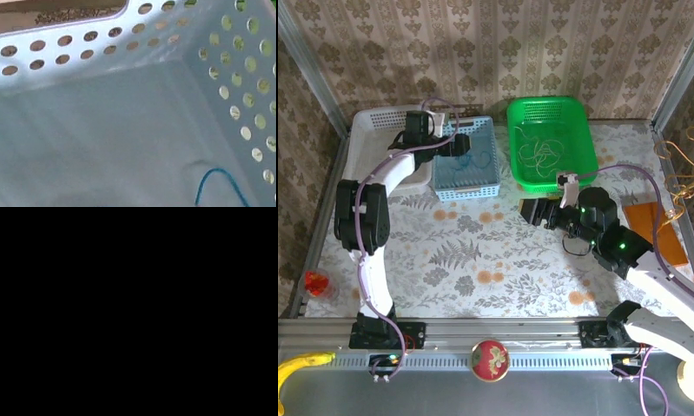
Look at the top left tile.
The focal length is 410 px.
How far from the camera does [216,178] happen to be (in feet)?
0.806

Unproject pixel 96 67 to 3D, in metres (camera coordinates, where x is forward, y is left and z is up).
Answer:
(0.254, 0.025, 0.021)

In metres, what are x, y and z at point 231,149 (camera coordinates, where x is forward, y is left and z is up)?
(0.255, -0.060, -0.030)

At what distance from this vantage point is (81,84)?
25.4 centimetres

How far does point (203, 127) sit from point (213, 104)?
0.055ft

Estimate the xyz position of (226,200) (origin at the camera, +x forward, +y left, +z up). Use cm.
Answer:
(24.0, -5.4, -5.9)

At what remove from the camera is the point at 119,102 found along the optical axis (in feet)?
0.835

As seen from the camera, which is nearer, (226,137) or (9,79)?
(9,79)

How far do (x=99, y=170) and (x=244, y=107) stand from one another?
0.305ft

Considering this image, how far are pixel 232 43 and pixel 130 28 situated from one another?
6.0 cm

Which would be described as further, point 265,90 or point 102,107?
point 102,107

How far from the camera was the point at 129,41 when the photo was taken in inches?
9.74

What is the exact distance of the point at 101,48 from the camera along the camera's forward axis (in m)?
0.243

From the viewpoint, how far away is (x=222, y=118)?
259mm

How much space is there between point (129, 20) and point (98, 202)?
102 mm

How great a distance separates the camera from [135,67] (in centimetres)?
26.9

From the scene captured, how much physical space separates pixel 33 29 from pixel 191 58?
107mm

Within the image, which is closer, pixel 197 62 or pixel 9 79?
pixel 9 79

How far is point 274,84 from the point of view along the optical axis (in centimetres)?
21.7

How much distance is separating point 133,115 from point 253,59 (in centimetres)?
7.9

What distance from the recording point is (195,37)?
26.2 cm
